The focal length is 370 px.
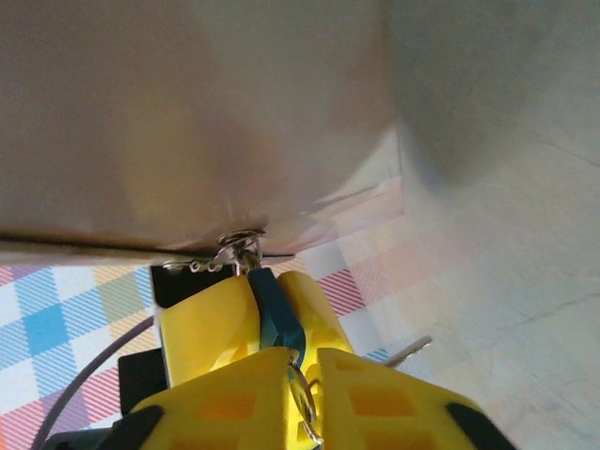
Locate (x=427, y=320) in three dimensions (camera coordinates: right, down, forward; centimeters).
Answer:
(11.7, 8.4, 32.8)

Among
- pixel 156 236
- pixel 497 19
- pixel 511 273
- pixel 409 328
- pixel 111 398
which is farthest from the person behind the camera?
pixel 111 398

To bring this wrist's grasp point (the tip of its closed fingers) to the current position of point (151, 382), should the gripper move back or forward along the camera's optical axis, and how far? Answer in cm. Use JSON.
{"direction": "forward", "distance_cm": 6.0}

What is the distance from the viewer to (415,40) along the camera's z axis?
0.166 meters

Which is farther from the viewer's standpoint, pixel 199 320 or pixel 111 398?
pixel 111 398

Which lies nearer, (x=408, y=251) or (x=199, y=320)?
(x=199, y=320)

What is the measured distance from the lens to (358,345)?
2.447 feet

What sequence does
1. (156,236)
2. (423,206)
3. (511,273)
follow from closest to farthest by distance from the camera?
1. (156,236)
2. (511,273)
3. (423,206)

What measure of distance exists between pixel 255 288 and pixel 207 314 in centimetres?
1.6

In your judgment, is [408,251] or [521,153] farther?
[408,251]

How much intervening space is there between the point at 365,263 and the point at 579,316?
379 mm

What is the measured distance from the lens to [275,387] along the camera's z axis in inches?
2.77

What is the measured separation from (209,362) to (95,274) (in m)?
0.830

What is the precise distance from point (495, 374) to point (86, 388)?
2.651 feet

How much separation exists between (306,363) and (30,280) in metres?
0.932

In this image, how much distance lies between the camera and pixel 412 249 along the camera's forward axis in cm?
28.7

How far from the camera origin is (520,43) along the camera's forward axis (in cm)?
11.1

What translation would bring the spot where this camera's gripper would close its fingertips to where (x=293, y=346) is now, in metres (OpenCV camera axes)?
(-0.002, -0.003, 0.005)

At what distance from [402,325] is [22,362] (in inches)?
31.73

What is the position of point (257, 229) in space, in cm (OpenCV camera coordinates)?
(-1.3, 0.1, 12.9)

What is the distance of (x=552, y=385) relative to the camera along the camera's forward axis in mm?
171

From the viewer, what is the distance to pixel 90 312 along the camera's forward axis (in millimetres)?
792

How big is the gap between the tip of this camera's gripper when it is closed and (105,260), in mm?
57

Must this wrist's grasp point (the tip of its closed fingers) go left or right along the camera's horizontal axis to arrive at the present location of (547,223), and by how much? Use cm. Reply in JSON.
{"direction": "right", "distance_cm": 8.9}

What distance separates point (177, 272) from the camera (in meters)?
0.184

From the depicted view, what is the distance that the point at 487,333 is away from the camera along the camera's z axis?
0.216 metres

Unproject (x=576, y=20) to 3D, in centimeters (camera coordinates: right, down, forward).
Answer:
(7.1, -5.2, 9.2)
